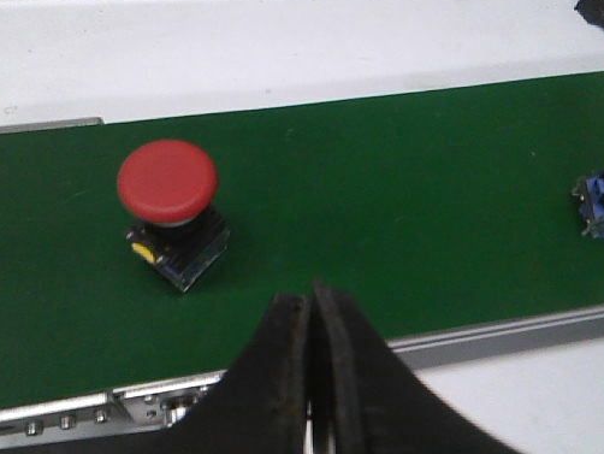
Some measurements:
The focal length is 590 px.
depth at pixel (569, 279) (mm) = 308
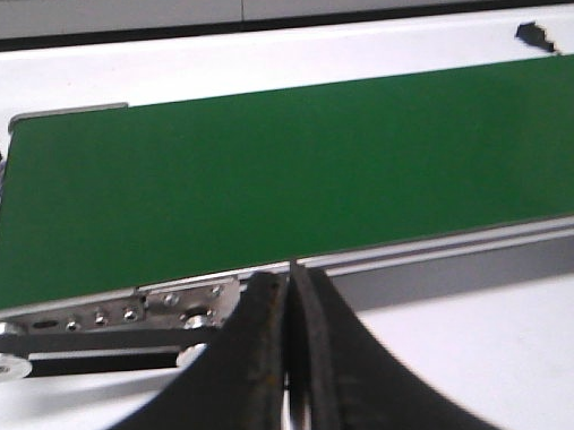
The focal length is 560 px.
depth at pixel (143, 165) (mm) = 352
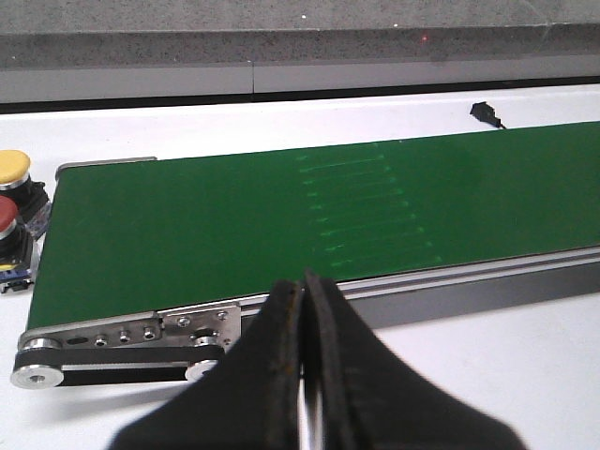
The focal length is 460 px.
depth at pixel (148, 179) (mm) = 380
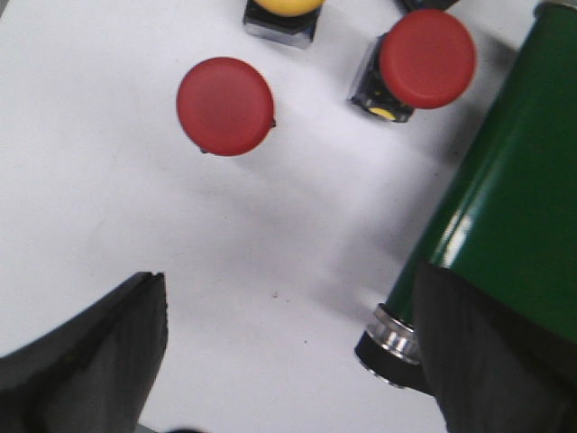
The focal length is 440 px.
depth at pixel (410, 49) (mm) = 177
